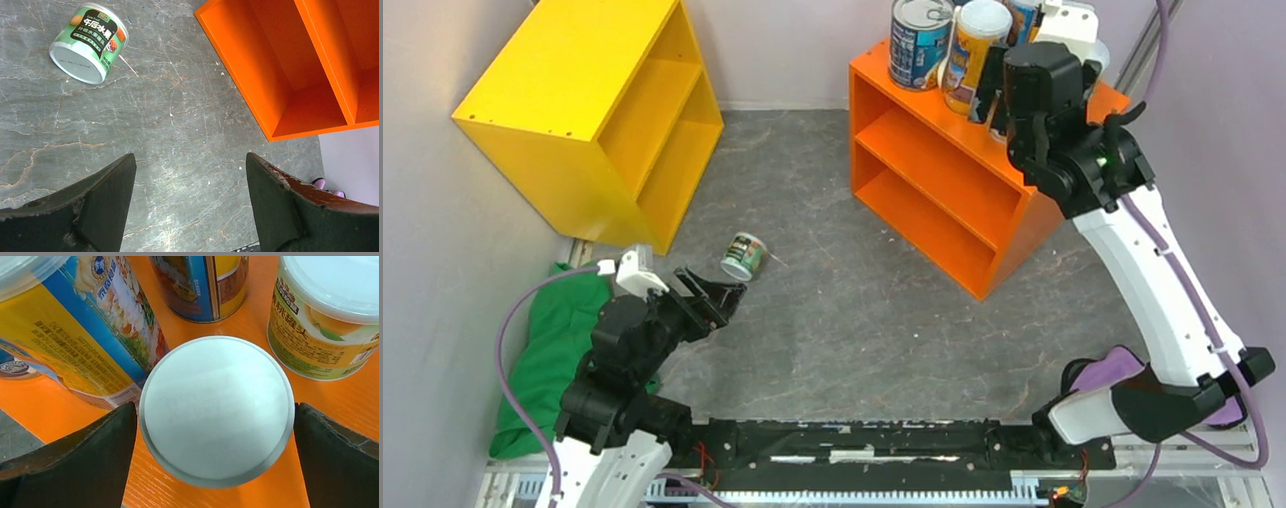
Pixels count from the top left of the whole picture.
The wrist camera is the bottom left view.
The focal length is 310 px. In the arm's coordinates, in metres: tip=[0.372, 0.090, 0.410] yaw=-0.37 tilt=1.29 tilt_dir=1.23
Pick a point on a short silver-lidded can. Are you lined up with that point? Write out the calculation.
Short silver-lidded can: pixel (216, 396)
Where the gripper would land if lowered straight down: (214, 413)
Offset right in the picture ≈ 0.003 m
Offset up in the picture ≈ 0.000 m
Picture right, in the arm's axes = (cos(yaw), sin(yaw)) = (cos(-0.37), sin(-0.37)) = (0.932, -0.362)
Picture up, in the arm's axes = (-sin(yaw), cos(yaw)) = (0.362, 0.932)
Move = offset right × picture right + offset up × picture up = 0.003 × (0.932, -0.362) + 0.000 × (0.362, 0.932) = (0.003, -0.001) m
Target = tip + move = (0.372, 0.090) + (0.003, -0.001) = (0.375, 0.089) m
Length of the move = √(0.003² + (-0.001)²) = 0.003 m
Lined up (within 0.02 m)? 0.003 < 0.02, so yes
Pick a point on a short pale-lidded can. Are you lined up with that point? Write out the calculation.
Short pale-lidded can: pixel (361, 282)
Where the gripper would land if lowered straight down: (214, 413)
Offset right in the picture ≈ 0.065 m
Offset up in the picture ≈ 0.046 m
Picture right, in the arm's axes = (cos(yaw), sin(yaw)) = (cos(-0.37), sin(-0.37)) = (0.932, -0.362)
Picture up, in the arm's axes = (-sin(yaw), cos(yaw)) = (0.362, 0.932)
Move = offset right × picture right + offset up × picture up = 0.065 × (0.932, -0.362) + 0.046 × (0.362, 0.932) = (0.077, 0.019) m
Target = tip + move = (0.372, 0.090) + (0.077, 0.019) = (0.449, 0.109) m
Length of the move = √(0.077² + 0.019²) = 0.079 m
Lined up (within 0.02 m)? 0.079 ≥ 0.02, so no
